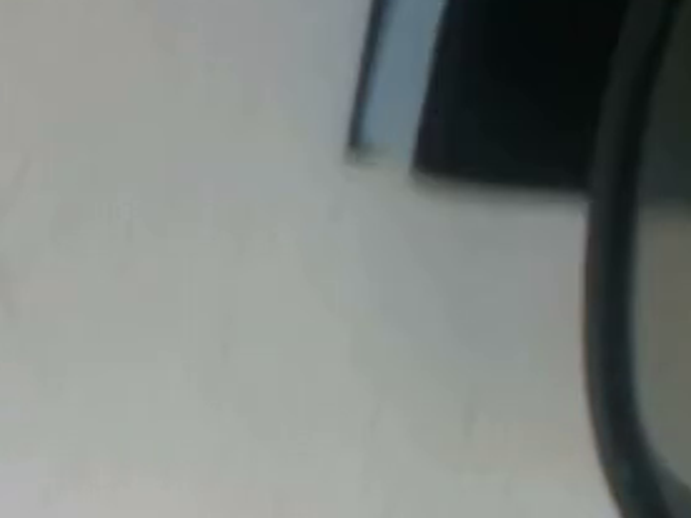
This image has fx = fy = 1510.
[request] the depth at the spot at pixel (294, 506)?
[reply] The scene depth at the spot at pixel (294, 506) is 24.3 cm.
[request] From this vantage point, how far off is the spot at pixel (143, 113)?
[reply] From the lens, the spot at pixel (143, 113) is about 22.2 cm away.
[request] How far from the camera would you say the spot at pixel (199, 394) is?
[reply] The z-distance from the camera to the spot at pixel (199, 394) is 23.6 cm.
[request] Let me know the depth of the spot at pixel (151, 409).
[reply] Measured from the camera, the spot at pixel (151, 409) is 23.5 cm away.
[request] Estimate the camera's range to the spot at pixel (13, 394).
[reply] The camera is separated from the spot at pixel (13, 394) by 22.9 cm.
